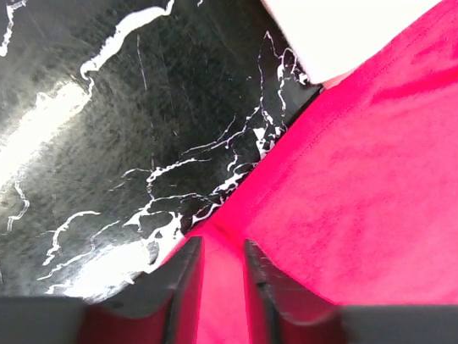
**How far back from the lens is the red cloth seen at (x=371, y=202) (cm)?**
Approx. 20.9 cm.

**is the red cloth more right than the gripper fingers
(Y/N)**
Y.

